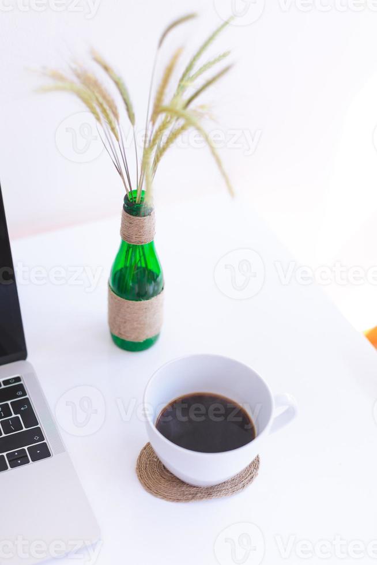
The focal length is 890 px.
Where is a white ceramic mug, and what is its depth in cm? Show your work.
Location: (222, 385)
Endpoints: (146, 425), (295, 400)
Apparent size = √((295 − 146)² + (425 − 400)²) = 151 px
Real size ≈ 14.3 cm
Depth = focal length × real size ÷ apparent size = 890 × 14.3 ÷ 151 = 84.3 cm
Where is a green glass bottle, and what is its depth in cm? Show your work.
Location: (136, 272)
Endpoints: (135, 191), (135, 350)
Apparent size = 350 − 191 = 159 px
Real size ≈ 16.6 cm
Depth = focal length × real size ÷ apparent size = 890 × 16.6 ÷ 159 = 92.9 cm
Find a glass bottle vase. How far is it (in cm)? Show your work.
Location: (135, 280)
Endpoints: (134, 350), (135, 191)
Apparent size = √((135 − 134)² + (350 − 191)²) = 159 px
Real size ≈ 16.6 cm
Depth = focal length × real size ÷ apparent size = 890 × 16.6 ÷ 159 = 92.9 cm
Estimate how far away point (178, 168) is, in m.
1.192
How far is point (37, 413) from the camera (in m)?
0.885
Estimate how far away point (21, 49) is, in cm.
97.6
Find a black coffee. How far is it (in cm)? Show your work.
Location: (206, 422)
Endpoints: (158, 418), (255, 428)
Apparent size = √((255 − 158)² + (428 − 418)²) = 98 px
Real size ≈ 9.3 cm
Depth = focal length × real size ÷ apparent size = 890 × 9.3 ÷ 98 = 84.5 cm
